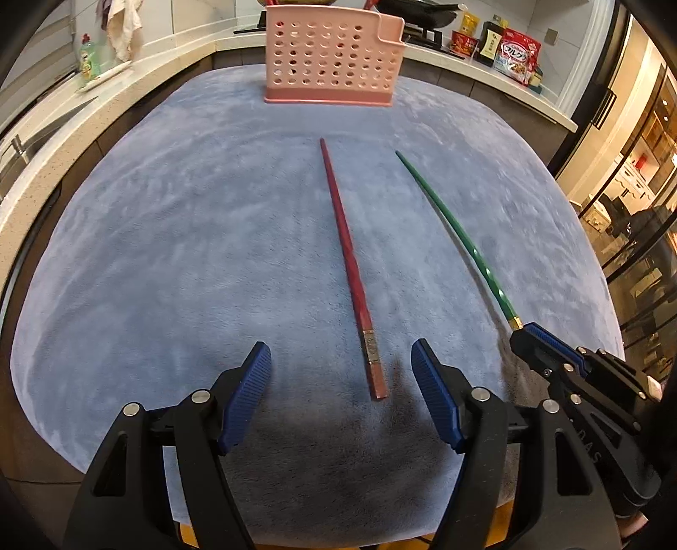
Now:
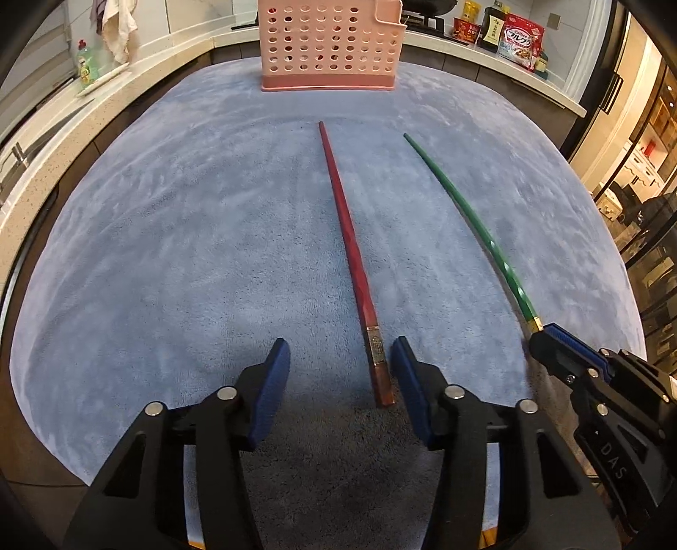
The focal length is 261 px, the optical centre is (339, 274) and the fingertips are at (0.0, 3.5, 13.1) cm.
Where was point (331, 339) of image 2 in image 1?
[332, 340]
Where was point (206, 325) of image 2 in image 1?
[219, 327]
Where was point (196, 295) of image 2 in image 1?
[209, 299]
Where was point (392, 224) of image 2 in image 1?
[387, 240]
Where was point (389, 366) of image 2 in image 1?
[382, 365]
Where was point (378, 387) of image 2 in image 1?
[373, 382]
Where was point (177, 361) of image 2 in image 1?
[191, 360]
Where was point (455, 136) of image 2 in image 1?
[448, 156]
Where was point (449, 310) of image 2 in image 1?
[435, 318]
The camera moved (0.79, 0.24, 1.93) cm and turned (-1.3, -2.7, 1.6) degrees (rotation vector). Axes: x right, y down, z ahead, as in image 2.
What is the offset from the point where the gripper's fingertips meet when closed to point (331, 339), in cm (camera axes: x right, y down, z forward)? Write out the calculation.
Same point in image 1: (332, 340)
Lens distortion: small
Corrected for the turn = (332, 340) rotated by (1.3, 2.7, -1.6) degrees = (346, 334)
Disparity in x = 346 − 331 = 15 px
Pixels from centre = 346 − 339 = 7 px
Depth = (focal length × move right − pixels from centre × move ahead) / disparity = (261 × 0.79 − 7 × 1.93) / 15 = (206.19 − 13.51) / 15 = 192.68 / 15 = 12.8 cm
Right of the camera = (x − centre x) × depth / focal length = (331 − 339) × 12.8 / 261 = -0.4 cm
Down from the camera = (y − centre y) × depth / focal length = (339 − 274) × 12.8 / 261 = 3.2 cm
From the fingertips = (right, down, depth) − fingertips = (-0.4, 3.2, 12.8) − (0.0, 3.5, 13.1) = (-0.4, -0.3, -0.3) cm
If I closed now, would that point be between the fingertips? yes
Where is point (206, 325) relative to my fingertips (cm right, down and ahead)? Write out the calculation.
Same point in image 1: (219, 327)
Lens distortion: too large to triangulate
Estimated depth ≈ 12.3 cm
Right of the camera ≈ -7.0 cm
Down from the camera ≈ 2.7 cm
From the fingertips = (right, down, depth) − fingertips = (-7.0, 2.7, 12.3) − (0.0, 3.5, 13.1) = (-7.0, -0.8, -0.8) cm
If I closed now, would that point be between the fingertips? no
